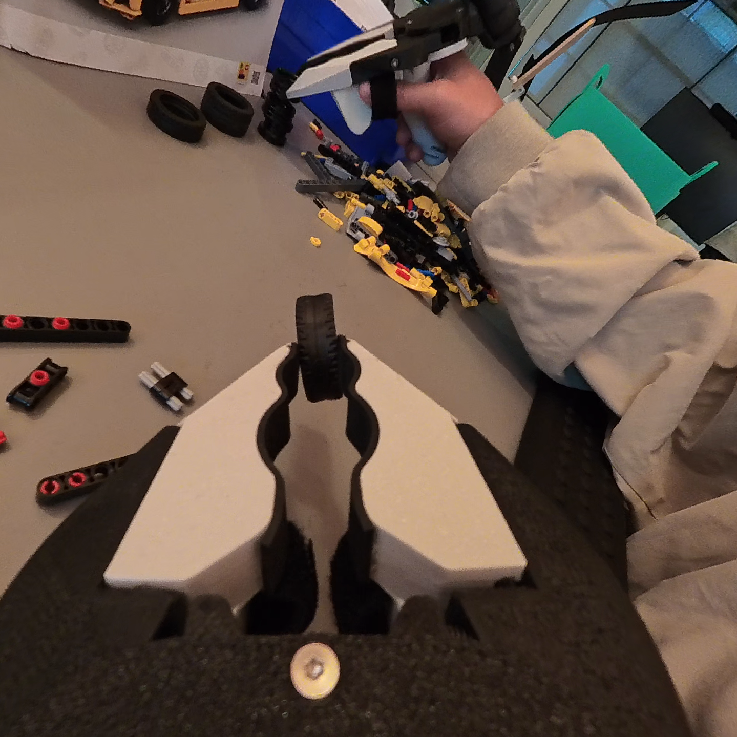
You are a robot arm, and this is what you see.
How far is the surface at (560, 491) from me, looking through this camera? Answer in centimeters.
It's roughly 30.2 centimeters from the lens.
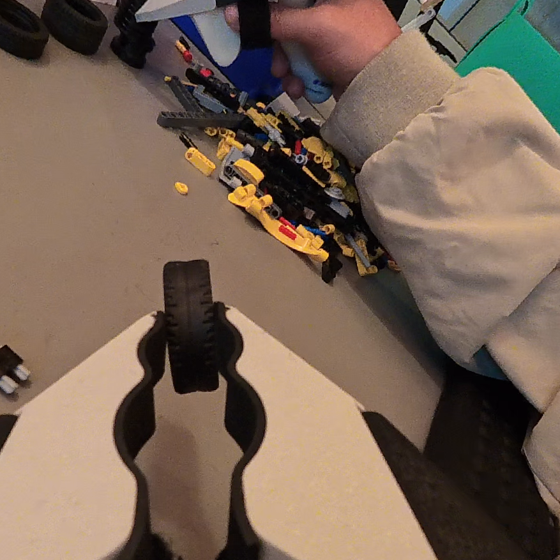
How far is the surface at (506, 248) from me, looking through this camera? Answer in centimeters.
It's roughly 40.5 centimeters from the lens.
